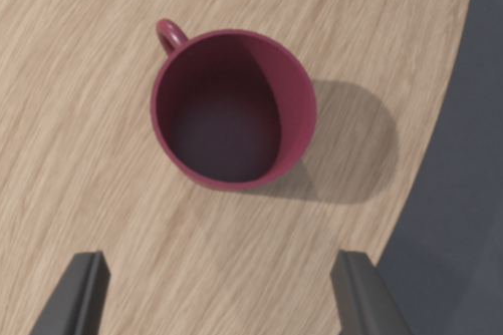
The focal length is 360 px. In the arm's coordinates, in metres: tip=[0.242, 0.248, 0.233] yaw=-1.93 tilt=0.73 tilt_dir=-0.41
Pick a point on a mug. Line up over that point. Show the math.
Mug: at (231, 106)
Where the gripper would land, going straight down: (210, 221)
Error right in the image ≈ 0.016 m
Error up in the image ≈ 0.087 m
Image right, in the arm's axes = (cos(yaw), sin(yaw)) = (cos(-1.93), sin(-1.93)) = (-0.352, -0.936)
Image up, in the arm's axes = (-sin(yaw), cos(yaw)) = (0.936, -0.352)
Move = error right * image right + error up * image up = 0.016 * (-0.352, -0.936) + 0.087 * (0.936, -0.352) = (0.076, -0.046) m
New position = tip + move = (0.242, 0.248) + (0.076, -0.046) = (0.318, 0.202) m
Length of the move = sqrt(0.076^2 + (-0.046)^2) = 0.089 m
Lined up to begin with (within 0.02 m)? 0.089 >= 0.02, so no
